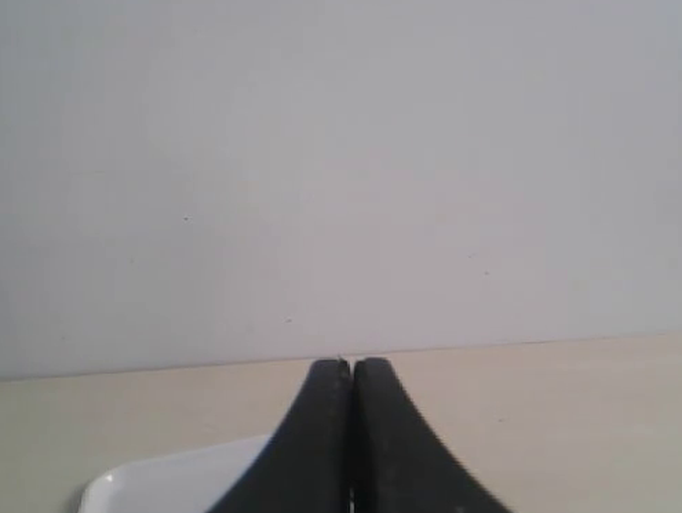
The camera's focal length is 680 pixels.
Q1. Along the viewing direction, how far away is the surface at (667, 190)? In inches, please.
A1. 26.4 inches.

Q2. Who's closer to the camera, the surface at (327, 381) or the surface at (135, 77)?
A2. Looks like the surface at (327, 381).

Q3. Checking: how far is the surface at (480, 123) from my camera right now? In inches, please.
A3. 25.7 inches, roughly.

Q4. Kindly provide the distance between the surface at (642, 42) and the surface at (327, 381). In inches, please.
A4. Just about 24.5 inches.

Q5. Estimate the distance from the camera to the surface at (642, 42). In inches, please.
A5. That's 24.3 inches.

